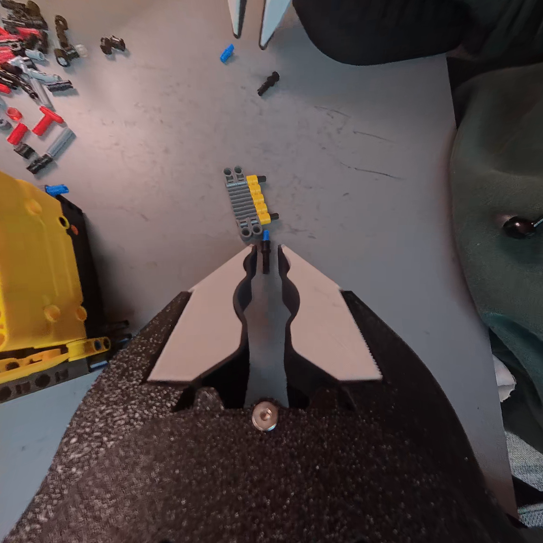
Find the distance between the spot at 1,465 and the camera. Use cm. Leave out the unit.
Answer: 12.0
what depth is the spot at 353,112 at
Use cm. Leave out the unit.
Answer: 20.7
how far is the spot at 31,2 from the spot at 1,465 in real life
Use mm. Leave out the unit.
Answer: 316
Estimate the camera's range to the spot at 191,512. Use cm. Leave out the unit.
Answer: 3.9
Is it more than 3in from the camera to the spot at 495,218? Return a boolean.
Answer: True
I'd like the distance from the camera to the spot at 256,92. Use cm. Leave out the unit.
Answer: 19.7
